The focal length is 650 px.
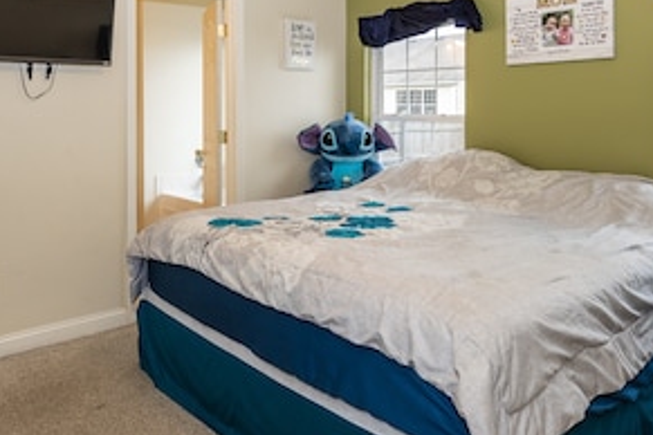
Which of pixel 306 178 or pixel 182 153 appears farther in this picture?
pixel 182 153

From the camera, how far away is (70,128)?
338 centimetres

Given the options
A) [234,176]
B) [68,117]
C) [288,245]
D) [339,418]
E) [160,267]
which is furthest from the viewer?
[234,176]

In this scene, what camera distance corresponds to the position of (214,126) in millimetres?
4229

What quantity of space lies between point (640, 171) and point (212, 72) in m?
2.57

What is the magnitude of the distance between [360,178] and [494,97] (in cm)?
99

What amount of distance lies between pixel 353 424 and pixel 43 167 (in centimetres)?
226

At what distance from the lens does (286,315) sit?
2.14 metres

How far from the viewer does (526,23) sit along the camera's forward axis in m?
3.72

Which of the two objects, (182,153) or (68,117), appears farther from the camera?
(182,153)

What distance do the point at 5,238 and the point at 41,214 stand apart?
0.72 ft

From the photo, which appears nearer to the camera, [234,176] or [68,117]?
[68,117]

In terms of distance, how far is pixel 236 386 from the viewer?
2.38 m

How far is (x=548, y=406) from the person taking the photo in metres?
1.72

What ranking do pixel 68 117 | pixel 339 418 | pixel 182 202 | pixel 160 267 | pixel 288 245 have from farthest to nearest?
pixel 182 202, pixel 68 117, pixel 160 267, pixel 288 245, pixel 339 418

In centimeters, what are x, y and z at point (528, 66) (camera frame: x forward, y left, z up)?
(376, -113, 86)

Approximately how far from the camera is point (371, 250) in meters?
2.32

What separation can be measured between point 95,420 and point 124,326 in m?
1.11

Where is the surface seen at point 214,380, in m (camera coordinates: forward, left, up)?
(2.51, 0.44, -0.63)

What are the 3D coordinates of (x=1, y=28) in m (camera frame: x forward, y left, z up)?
(3.00, 1.58, 0.92)

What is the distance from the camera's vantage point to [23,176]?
3.24 meters

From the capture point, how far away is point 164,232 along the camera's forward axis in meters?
2.77

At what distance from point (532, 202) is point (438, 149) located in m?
1.18
